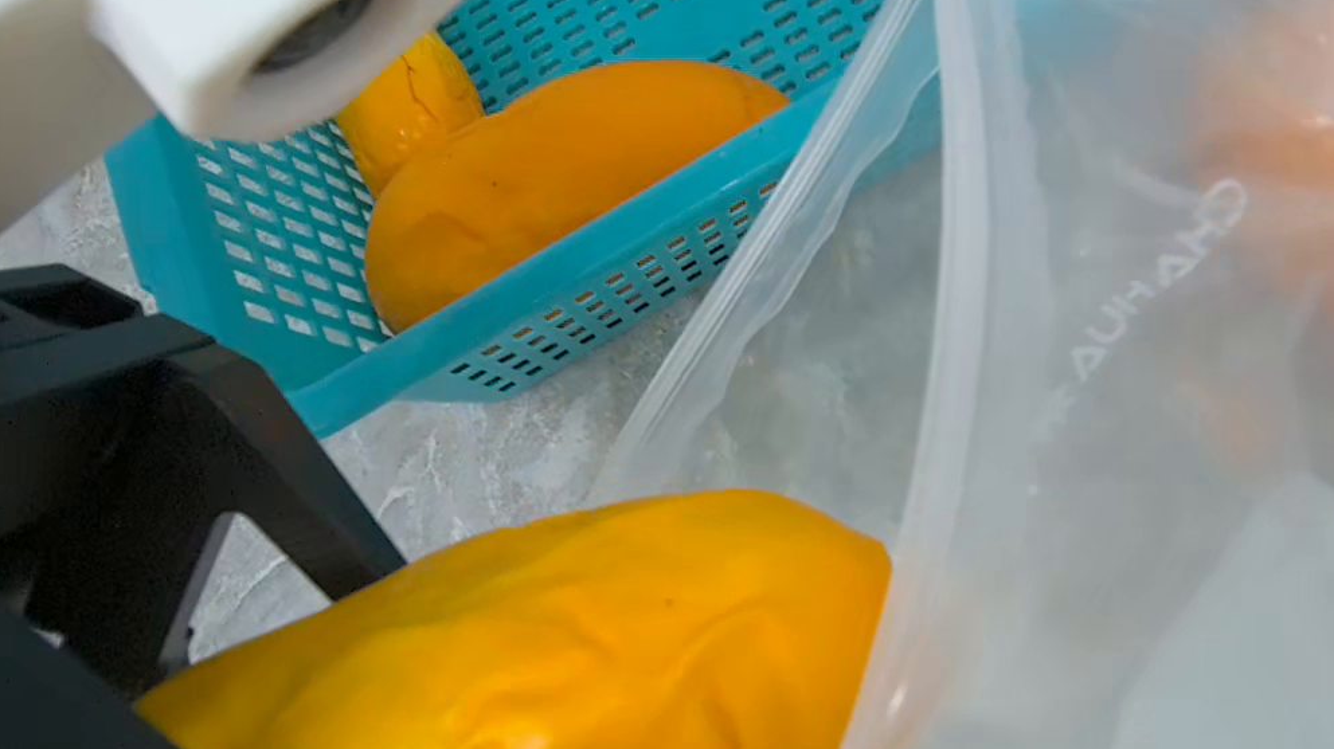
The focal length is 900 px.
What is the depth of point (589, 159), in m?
0.293
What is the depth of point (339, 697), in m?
0.097
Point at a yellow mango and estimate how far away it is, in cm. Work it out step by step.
Pixel: (599, 133)
Edges: (367, 270), (716, 65)
Apparent size = sqrt((716 - 367)^2 + (270 - 65)^2) = 405 px
Real size: about 13.0 cm
Depth = focal length * real size / apparent size = 900 * 13.0 / 405 = 28.9 cm
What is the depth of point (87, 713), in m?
0.079
